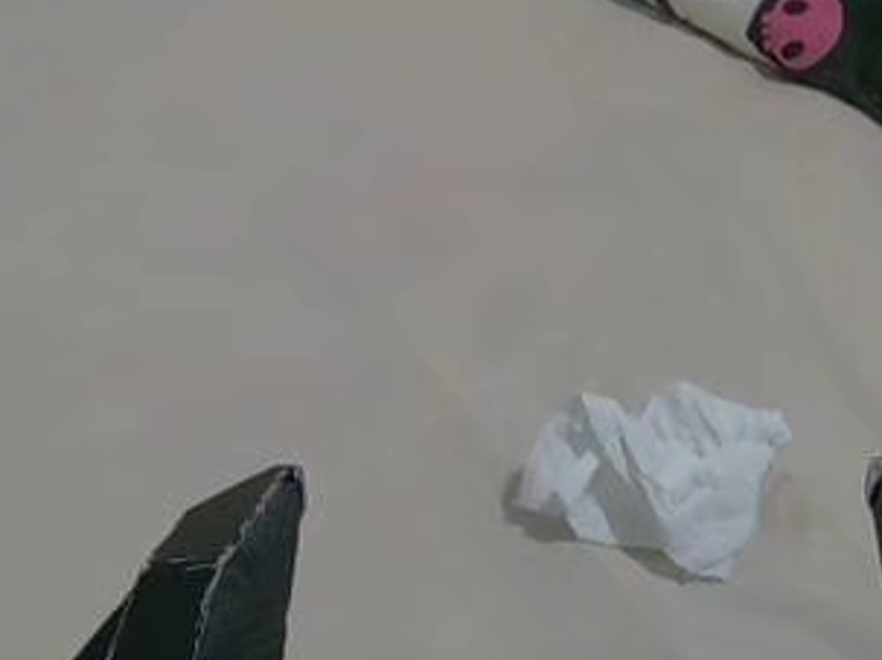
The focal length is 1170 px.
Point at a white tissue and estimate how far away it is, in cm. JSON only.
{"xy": [662, 478], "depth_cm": 29.0}
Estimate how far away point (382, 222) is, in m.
0.423
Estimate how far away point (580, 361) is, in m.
0.355
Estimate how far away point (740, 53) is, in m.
0.609
